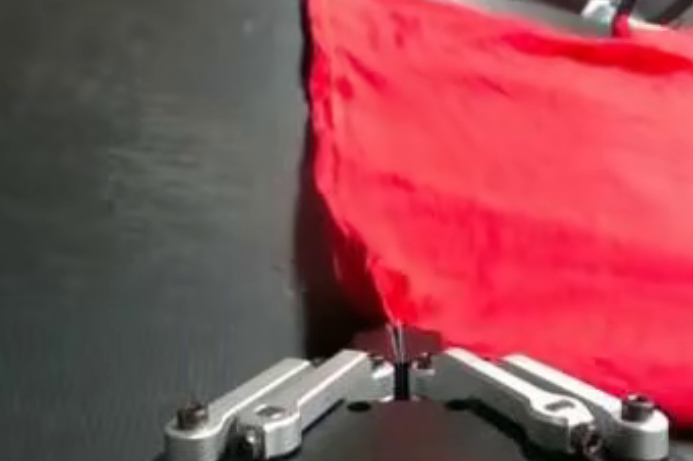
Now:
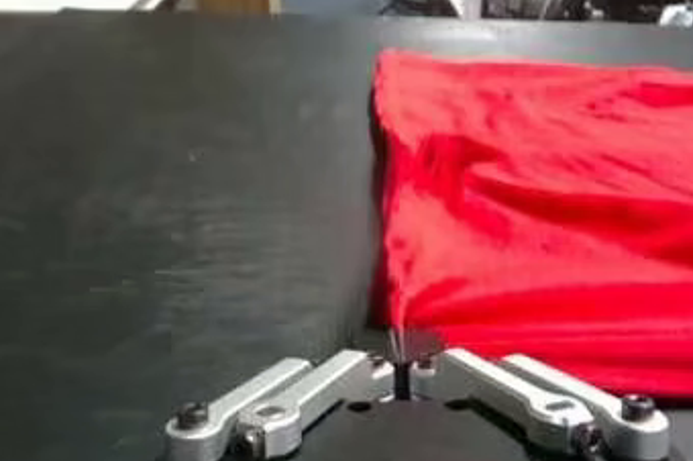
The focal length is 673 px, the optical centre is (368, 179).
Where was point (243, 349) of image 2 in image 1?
[174, 226]
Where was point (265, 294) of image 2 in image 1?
[197, 184]
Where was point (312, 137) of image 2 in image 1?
[252, 54]
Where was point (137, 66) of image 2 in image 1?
out of view
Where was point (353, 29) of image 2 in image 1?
out of view
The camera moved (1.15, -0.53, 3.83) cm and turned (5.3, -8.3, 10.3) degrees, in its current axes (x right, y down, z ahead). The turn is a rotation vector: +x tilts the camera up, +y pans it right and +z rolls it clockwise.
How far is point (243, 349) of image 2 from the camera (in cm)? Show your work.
Match in image 1: (174, 226)
Lens distortion: small
Without the rotation = (174, 226) rotated by (-5.3, 8.3, -10.3) degrees = (291, 312)
Parallax in x = 291 - 243 = 48 px
Pixels from centre = 291 - 368 = -77 px
Depth = (focal length · move right - pixels from centre · move ahead) / parallax = (673 · 1.15 - (-77) · 3.83) / 48 = (773.95 - (-294.91)) / 48 = 1068.86 / 48 = 22.3 cm
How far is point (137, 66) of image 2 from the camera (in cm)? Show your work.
Match in image 1: out of view, so can't triangulate
Depth by eye ≈ 48.1 cm
